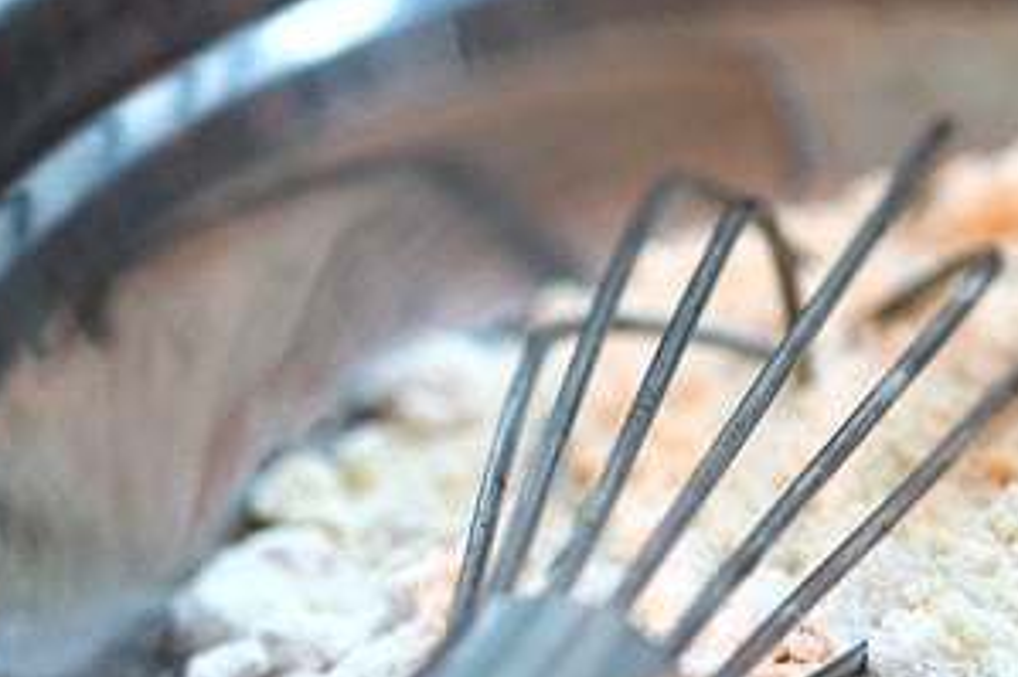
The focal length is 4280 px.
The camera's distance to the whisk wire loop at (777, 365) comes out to thirty-nine centimetres.
